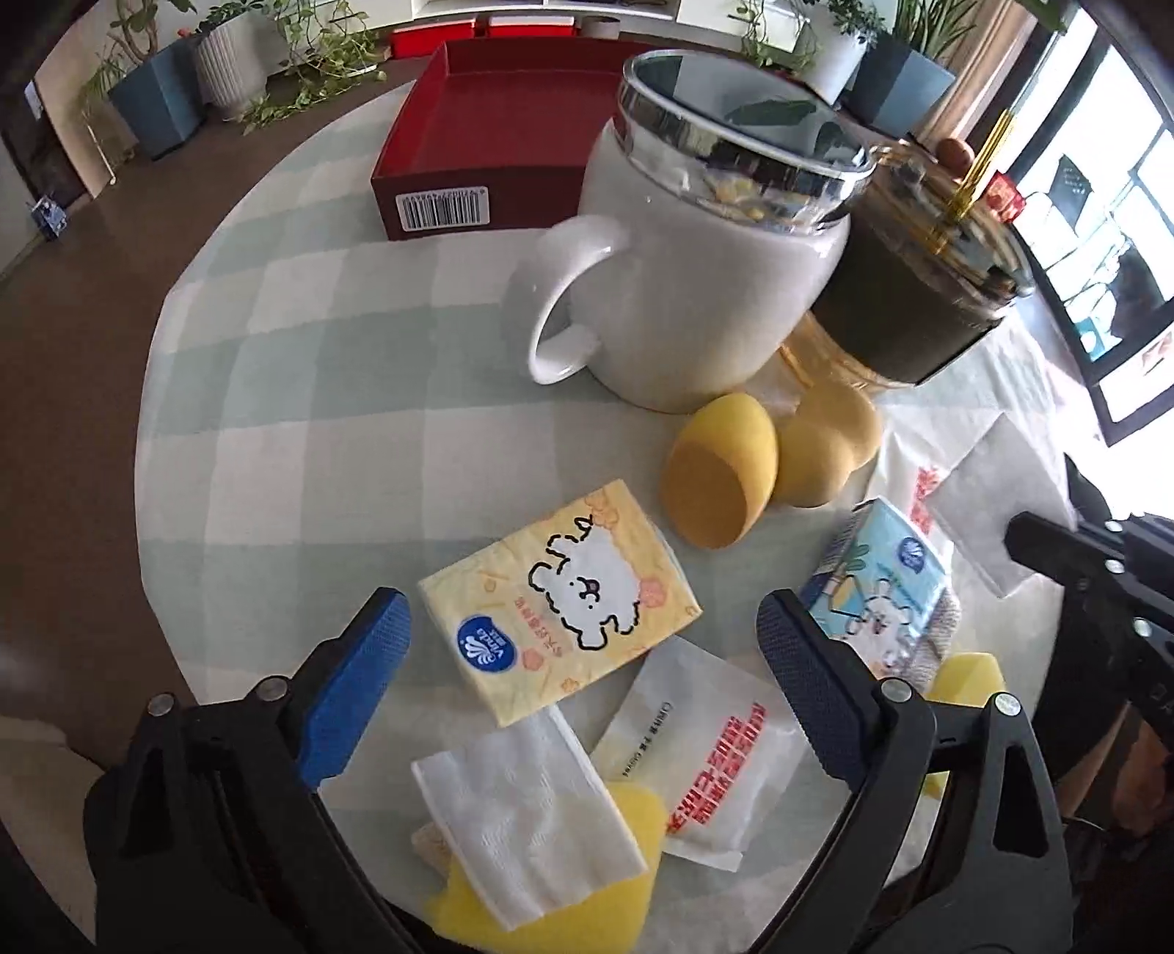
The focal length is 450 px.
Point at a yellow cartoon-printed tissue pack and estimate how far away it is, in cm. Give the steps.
Pixel: (564, 601)
Edges: (522, 529), (601, 677)
Apparent size = sqrt((601 - 522)^2 + (677 - 529)^2) = 168 px
Actual size ≈ 5.0 cm
Distance from the camera = focal length * actual size / apparent size = 450 * 5.0 / 168 = 13.4 cm
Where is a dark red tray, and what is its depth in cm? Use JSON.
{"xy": [507, 117], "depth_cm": 25.0}
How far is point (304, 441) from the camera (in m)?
0.16
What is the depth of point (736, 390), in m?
0.17
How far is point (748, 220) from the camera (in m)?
0.09
